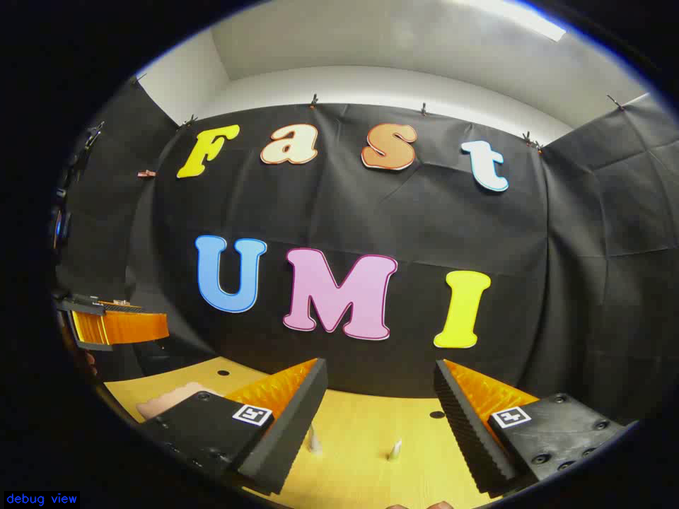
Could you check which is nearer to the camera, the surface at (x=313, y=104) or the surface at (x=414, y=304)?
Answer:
the surface at (x=414, y=304)
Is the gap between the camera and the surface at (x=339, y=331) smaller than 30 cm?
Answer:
no
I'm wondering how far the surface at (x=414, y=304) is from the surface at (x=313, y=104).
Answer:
109.0 cm
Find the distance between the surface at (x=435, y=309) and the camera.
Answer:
64.8 cm
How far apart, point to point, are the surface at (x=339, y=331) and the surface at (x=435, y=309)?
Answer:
32.2 cm
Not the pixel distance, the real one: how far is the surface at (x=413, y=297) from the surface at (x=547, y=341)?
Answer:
58.1 cm
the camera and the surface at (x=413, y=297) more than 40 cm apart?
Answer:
yes
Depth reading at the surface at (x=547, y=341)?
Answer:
49.7 cm
